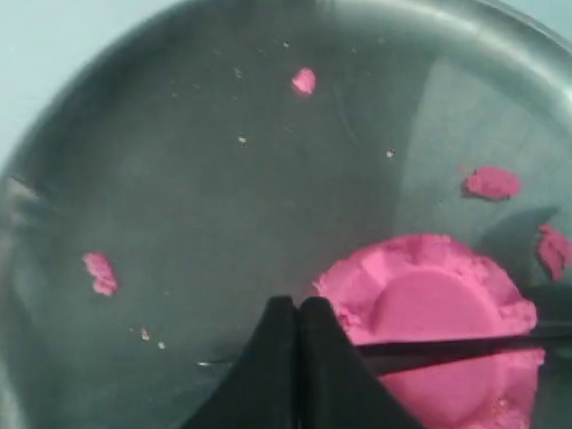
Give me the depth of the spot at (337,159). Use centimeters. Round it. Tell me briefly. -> The spot at (337,159) is at a depth of 22cm.
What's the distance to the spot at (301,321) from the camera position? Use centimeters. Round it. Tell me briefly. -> Seen from the camera, the spot at (301,321) lies at a depth of 10cm.
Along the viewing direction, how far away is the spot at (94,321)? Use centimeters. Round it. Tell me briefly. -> The distance from the camera to the spot at (94,321) is 19cm.
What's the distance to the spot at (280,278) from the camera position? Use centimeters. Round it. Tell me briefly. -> The spot at (280,278) sits 20cm from the camera.
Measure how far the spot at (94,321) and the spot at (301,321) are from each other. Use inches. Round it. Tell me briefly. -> Taking depth into account, the spot at (94,321) and the spot at (301,321) are 4in apart.
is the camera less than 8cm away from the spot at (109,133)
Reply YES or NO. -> NO
